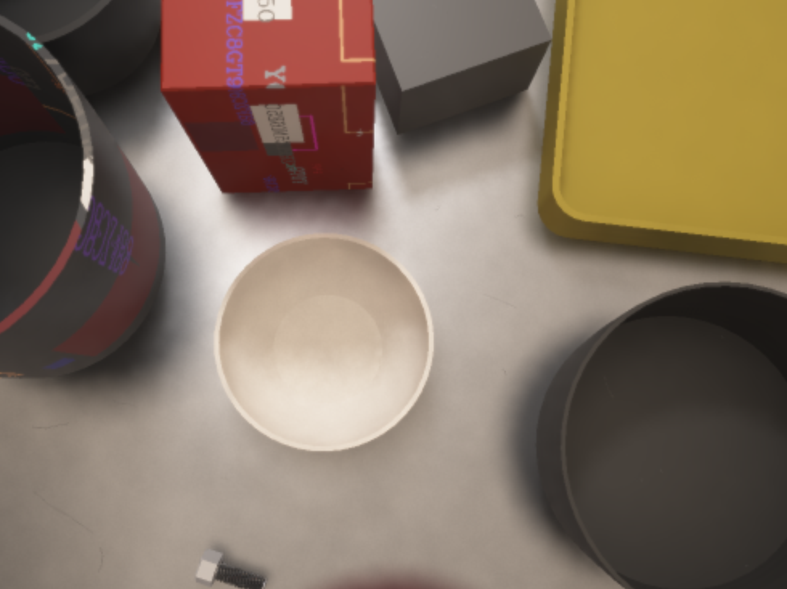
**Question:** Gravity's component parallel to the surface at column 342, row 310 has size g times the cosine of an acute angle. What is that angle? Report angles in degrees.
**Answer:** 90 deg.

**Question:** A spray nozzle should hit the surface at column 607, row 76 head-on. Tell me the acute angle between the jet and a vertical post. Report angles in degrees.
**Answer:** 0 deg.

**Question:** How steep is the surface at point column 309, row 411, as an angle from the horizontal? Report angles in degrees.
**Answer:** 44 deg.

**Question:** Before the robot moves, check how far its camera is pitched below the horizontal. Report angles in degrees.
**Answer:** 79 deg.

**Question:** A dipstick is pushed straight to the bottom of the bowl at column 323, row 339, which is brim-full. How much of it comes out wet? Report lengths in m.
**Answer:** 0.032 m.

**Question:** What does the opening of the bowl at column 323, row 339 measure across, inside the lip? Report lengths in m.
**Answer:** 0.083 m.

